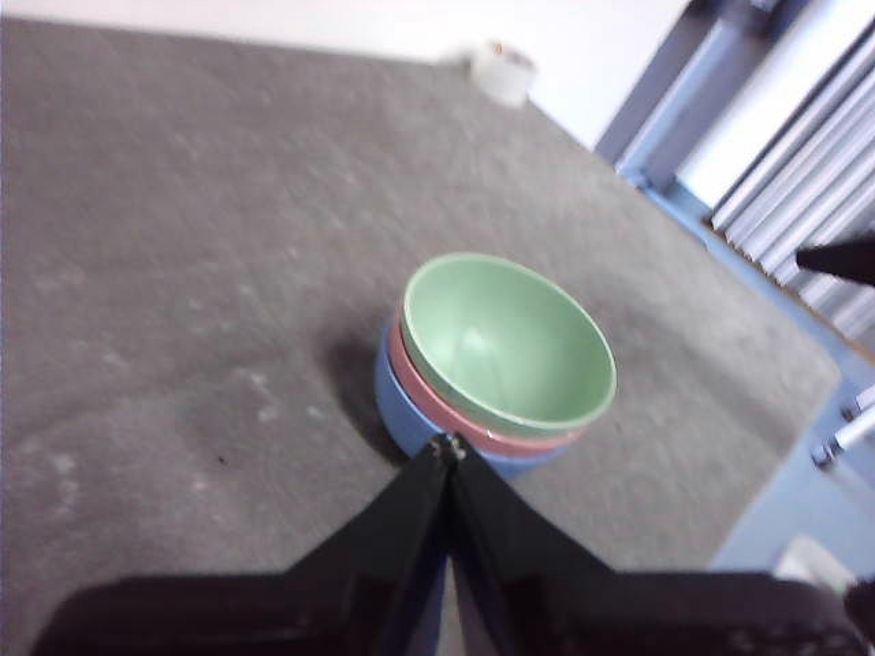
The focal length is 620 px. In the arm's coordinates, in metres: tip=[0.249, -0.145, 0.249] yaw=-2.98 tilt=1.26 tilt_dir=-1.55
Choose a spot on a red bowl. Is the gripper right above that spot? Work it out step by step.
Red bowl: at (420, 387)
Where the gripper would land: below the image
Error right in the image ≈ 0.043 m
Error up in the image ≈ 0.170 m
Image right, in the arm's axes = (cos(yaw), sin(yaw)) = (cos(-2.98), sin(-2.98)) = (-0.987, -0.161)
Image up, in the arm's axes = (-sin(yaw), cos(yaw)) = (0.161, -0.987)
Move = error right × image right + error up × image up = 0.043 × (-0.987, -0.161) + 0.170 × (0.161, -0.987) = (-0.015, -0.175) m
New position = tip + move = (0.249, -0.145) + (-0.015, -0.175) = (0.234, -0.320) m
Length of the move = √((-0.015)² + (-0.175)²) = 0.176 m
Lined up (within 0.02 m)? 0.176 ≥ 0.02, so no
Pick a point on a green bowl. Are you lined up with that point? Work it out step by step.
Green bowl: at (507, 340)
Where the gripper would land: below the image
Error right in the image ≈ 0.125 m
Error up in the image ≈ 0.284 m
Image right, in the arm's axes = (cos(yaw), sin(yaw)) = (cos(-2.98), sin(-2.98)) = (-0.987, -0.161)
Image up, in the arm's axes = (-sin(yaw), cos(yaw)) = (0.161, -0.987)
Move = error right × image right + error up × image up = 0.125 × (-0.987, -0.161) + 0.284 × (0.161, -0.987) = (-0.078, -0.300) m
New position = tip + move = (0.249, -0.145) + (-0.078, -0.300) = (0.171, -0.445) m
Length of the move = √((-0.078)² + (-0.300)²) = 0.310 m
Lined up (within 0.02 m)? 0.310 ≥ 0.02, so no
